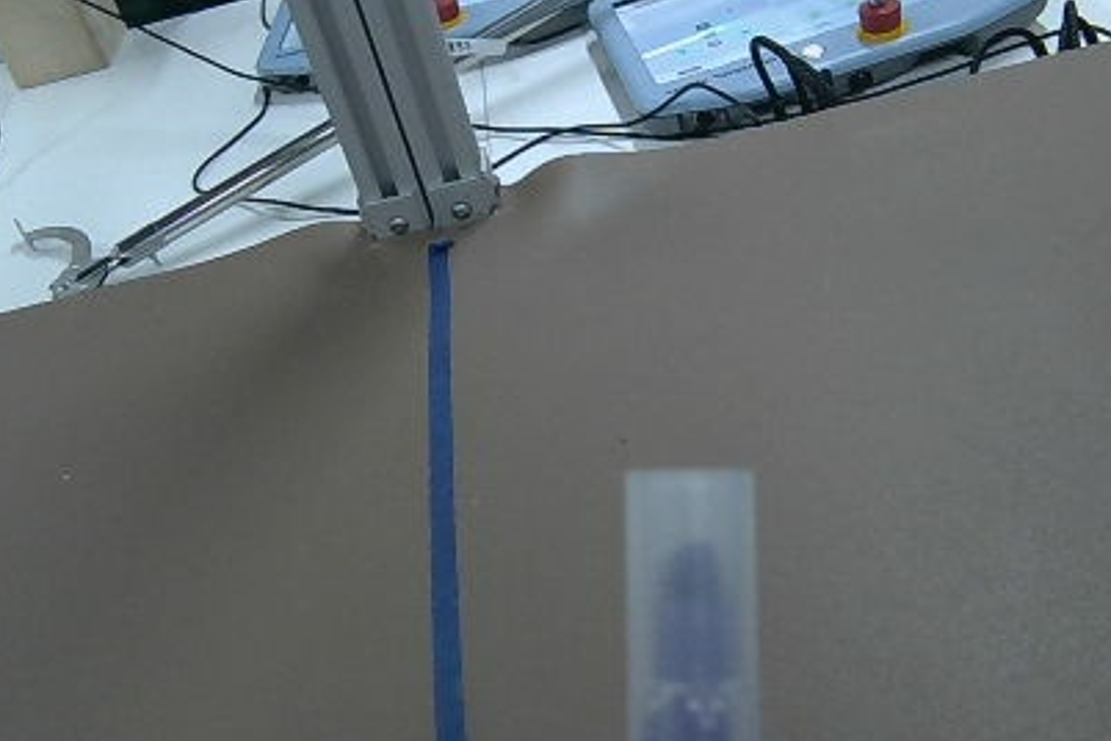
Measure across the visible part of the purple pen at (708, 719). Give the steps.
Actual span ~ 1.4 cm
Edges: (628, 721), (758, 719)
Span in the image = sqrt((758 - 628)**2 + (721 - 719)**2) = 130 px
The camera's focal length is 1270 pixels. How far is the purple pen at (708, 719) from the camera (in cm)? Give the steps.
Distance from the camera = focal length * actual span / span in the image = 1270 * 1.4 / 130 = 13.7 cm
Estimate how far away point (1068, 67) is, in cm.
64.6
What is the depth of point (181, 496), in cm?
52.9
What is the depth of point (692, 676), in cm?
13.6
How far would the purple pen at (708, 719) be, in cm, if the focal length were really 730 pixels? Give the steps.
Distance from the camera = focal length * actual span / span in the image = 730 * 1.4 / 130 = 7.9 cm
